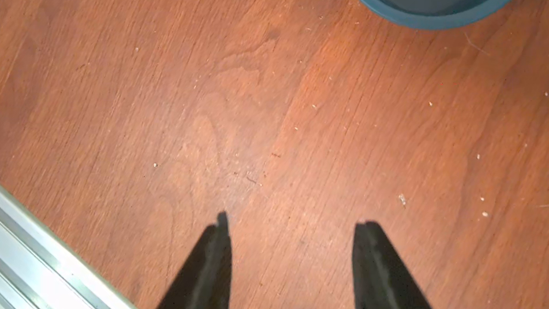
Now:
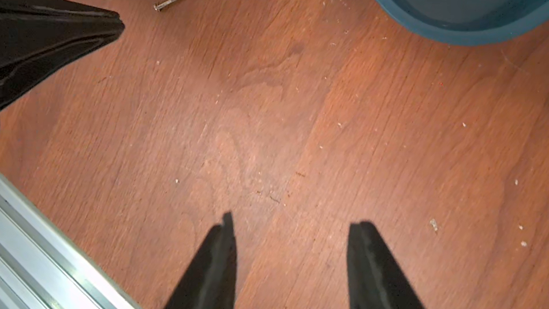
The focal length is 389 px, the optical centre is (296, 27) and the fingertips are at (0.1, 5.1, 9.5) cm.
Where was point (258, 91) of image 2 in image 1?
[236, 75]
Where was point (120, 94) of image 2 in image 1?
[98, 81]
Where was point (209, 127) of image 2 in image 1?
[188, 112]
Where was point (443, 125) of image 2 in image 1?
[411, 105]
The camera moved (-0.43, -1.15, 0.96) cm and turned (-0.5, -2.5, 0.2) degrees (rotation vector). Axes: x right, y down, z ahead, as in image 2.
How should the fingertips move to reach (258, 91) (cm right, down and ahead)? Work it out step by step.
Match in image 1: (236, 75)
Lens distortion: small, but non-square pixels can throw off triangulation
Depth by eye ≈ 26.6 cm
Right of the camera ≈ -2.6 cm
Down from the camera ≈ 4.1 cm
Offset = (right, down, depth) - fingertips = (-2.6, 4.1, 26.6) - (0.1, 5.1, 9.5) = (-2.7, -1.0, 17.1) cm
Would closing now pinch that exact spot? no
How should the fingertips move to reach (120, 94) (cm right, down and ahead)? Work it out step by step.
Match in image 1: (98, 81)
Lens distortion: small
Without the rotation = (98, 81) rotated by (0.5, 2.5, -0.2) degrees = (119, 77)
Disparity in y = 77 - 94 = -17 px
Pixels from centre = 77 - 27 = 50 px
Depth = (focal length · move down - pixels from centre · move ahead) / disparity = (389 · (-1.15) - 50 · 0.96) / (-17) = (-447.35 - 48) / (-17) = -495.35 / (-17) = 29.1 cm
Right of the camera ≈ -13.1 cm
Down from the camera ≈ 4.7 cm
Offset = (right, down, depth) - fingertips = (-13.1, 4.7, 29.1) - (0.1, 5.1, 9.5) = (-13.2, -0.4, 19.6) cm
Would closing now pinch that exact spot? no
